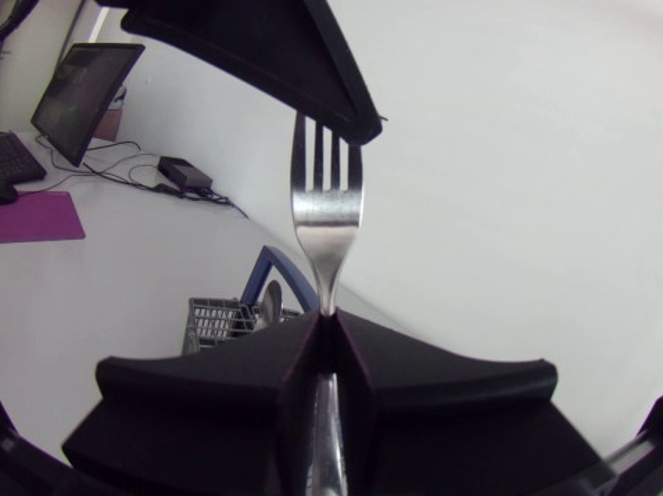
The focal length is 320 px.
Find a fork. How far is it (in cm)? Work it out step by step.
Pixel: (326, 209)
Edges: (293, 215), (361, 213)
Apparent size = sqrt((361 - 293)^2 + (215 - 213)^2) = 68 px
Actual size: about 2.1 cm
Distance from the camera = focal length * actual size / apparent size = 320 * 2.1 / 68 = 9.9 cm
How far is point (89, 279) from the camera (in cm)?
37.0
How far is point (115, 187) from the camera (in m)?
0.636
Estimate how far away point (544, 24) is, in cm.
44.8
